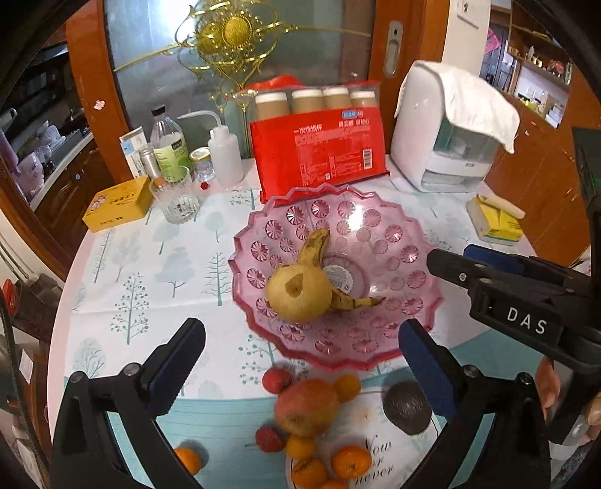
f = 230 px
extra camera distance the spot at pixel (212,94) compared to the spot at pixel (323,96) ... 7 centimeters
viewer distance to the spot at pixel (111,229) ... 40 centimeters
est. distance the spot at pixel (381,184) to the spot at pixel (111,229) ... 63 centimeters
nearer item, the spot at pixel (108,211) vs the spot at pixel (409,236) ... the spot at pixel (409,236)
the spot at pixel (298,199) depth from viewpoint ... 35 centimeters
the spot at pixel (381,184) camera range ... 48 centimeters
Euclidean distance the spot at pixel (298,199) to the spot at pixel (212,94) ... 36 centimeters
